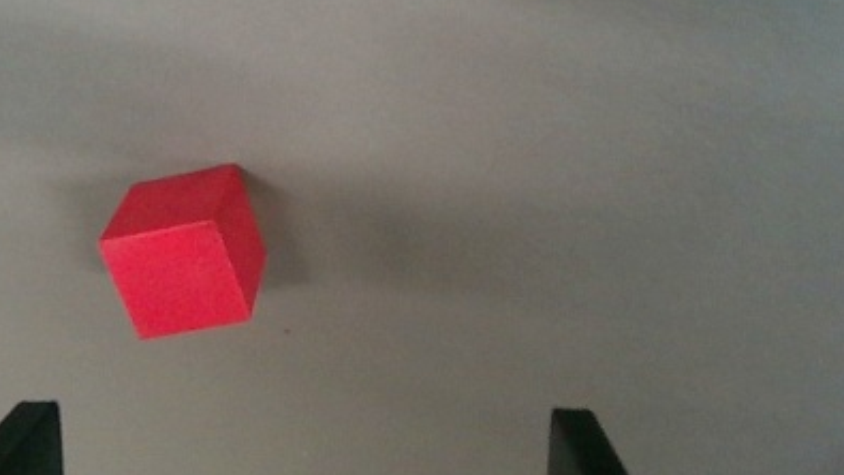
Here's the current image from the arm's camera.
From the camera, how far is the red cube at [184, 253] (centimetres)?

22.0

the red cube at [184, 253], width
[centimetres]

4.4

